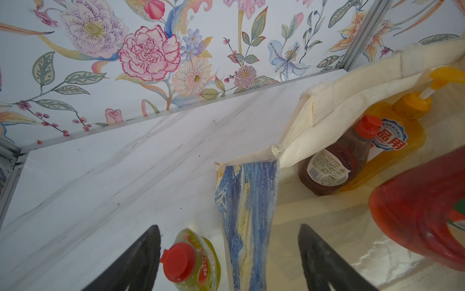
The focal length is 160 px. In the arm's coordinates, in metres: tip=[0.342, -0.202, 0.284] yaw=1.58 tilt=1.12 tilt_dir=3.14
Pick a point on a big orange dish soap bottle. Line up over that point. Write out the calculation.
Big orange dish soap bottle: pixel (401, 137)
Spot straight below the gripper: (227, 263)
Offset right in the image: about 0.253 m
Offset up in the image: about 0.133 m
Image right, in the arm's axes = (cos(yaw), sin(yaw)) = (cos(1.58), sin(1.58)) = (-0.009, 1.000)
Image up, in the arm's axes = (-sin(yaw), cos(yaw)) = (-1.000, -0.009)
Move = offset right * image right + offset up * image up = 0.253 * (-0.009, 1.000) + 0.133 * (-1.000, -0.009) = (-0.135, 0.252) m
Target = tip + move = (0.342, -0.202) + (-0.135, 0.252) = (0.207, 0.050) m
Length of the move = sqrt((-0.135)^2 + 0.252^2) = 0.286 m
Lined up already (within 0.02 m)? 0.286 >= 0.02, so no
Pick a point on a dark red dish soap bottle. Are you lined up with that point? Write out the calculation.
Dark red dish soap bottle: pixel (331, 168)
Spot straight below the gripper: (227, 263)
Offset right in the image: about 0.192 m
Offset up in the image: about 0.130 m
Image right, in the arm's axes = (cos(yaw), sin(yaw)) = (cos(1.58), sin(1.58)) = (-0.009, 1.000)
Image up, in the arm's axes = (-sin(yaw), cos(yaw)) = (-1.000, -0.009)
Move = offset right * image right + offset up * image up = 0.192 * (-0.009, 1.000) + 0.130 * (-1.000, -0.009) = (-0.132, 0.191) m
Target = tip + move = (0.342, -0.202) + (-0.132, 0.191) = (0.210, -0.011) m
Length of the move = sqrt((-0.132)^2 + 0.191^2) = 0.232 m
Lined up (within 0.02 m)? 0.232 >= 0.02, so no
